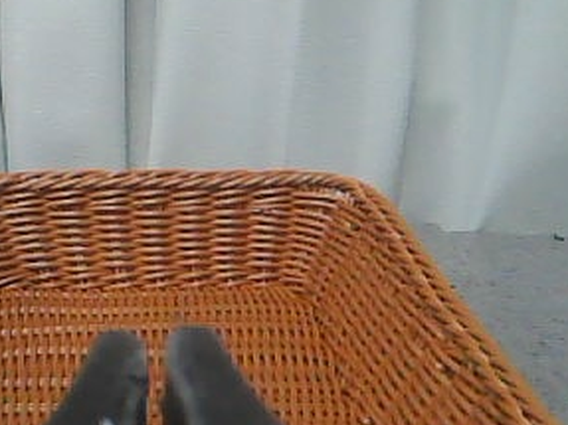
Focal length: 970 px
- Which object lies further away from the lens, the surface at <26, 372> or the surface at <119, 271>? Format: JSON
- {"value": "surface at <119, 271>"}
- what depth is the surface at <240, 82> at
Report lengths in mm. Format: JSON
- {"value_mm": 628}
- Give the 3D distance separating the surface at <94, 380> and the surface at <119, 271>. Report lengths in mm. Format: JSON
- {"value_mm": 436}
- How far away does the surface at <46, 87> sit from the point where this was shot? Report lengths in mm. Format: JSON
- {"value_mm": 611}
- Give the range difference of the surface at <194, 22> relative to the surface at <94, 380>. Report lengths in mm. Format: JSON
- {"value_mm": 515}
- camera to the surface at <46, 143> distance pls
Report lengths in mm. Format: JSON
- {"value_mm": 629}
